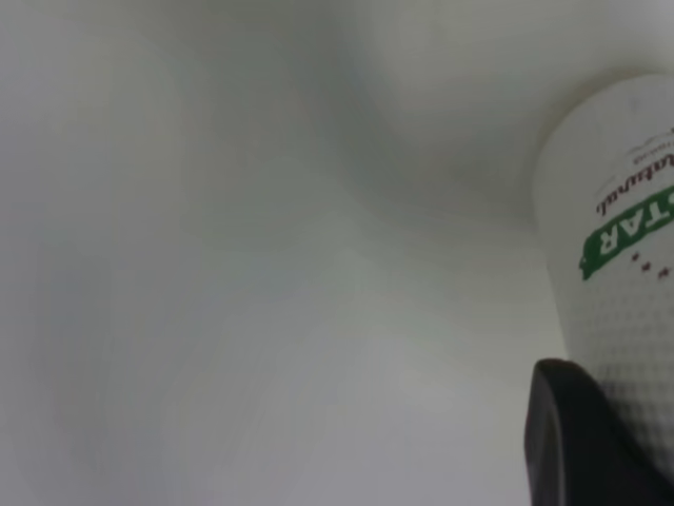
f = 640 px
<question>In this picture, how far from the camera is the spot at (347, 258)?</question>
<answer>8in.</answer>
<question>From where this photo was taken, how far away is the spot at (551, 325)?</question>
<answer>9in.</answer>
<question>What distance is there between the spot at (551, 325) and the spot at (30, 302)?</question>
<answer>7in.</answer>
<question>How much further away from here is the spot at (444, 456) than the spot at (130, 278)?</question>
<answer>2in.</answer>
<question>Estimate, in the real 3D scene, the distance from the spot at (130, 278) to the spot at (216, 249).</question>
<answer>1in.</answer>
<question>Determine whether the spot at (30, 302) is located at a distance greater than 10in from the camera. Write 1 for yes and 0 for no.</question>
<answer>0</answer>
